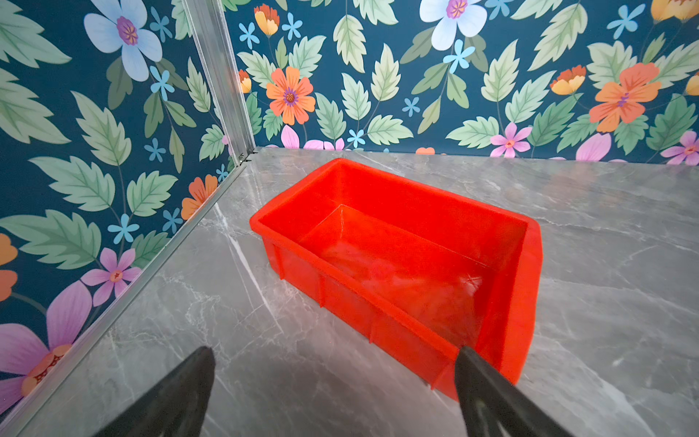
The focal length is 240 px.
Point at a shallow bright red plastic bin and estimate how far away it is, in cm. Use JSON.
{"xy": [421, 263], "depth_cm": 23.5}
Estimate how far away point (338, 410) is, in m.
0.153
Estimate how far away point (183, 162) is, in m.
0.355
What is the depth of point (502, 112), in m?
0.390
